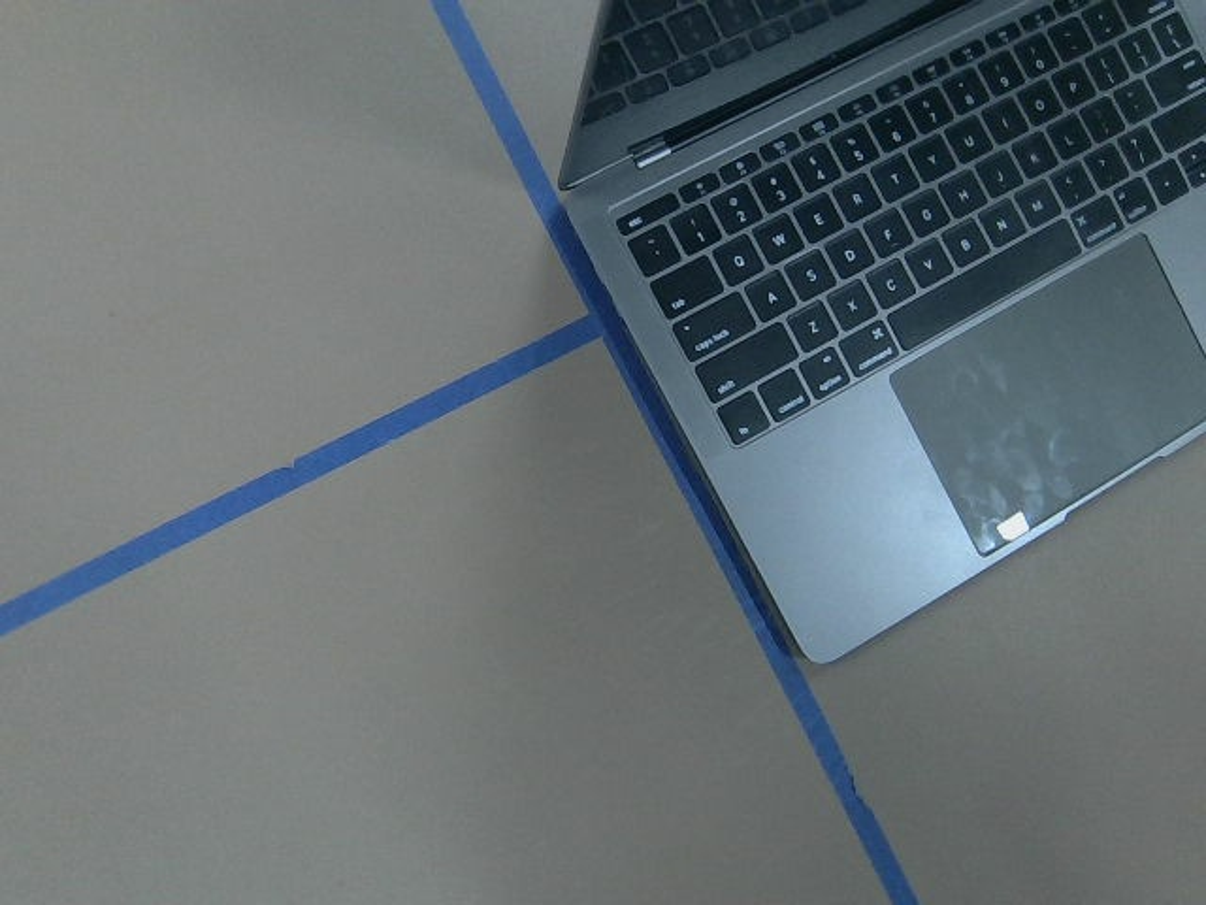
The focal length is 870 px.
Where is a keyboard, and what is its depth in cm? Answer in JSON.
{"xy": [805, 263], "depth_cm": 34.9}
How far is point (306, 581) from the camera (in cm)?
32.2
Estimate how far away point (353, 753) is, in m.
0.322
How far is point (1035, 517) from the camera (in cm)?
36.2
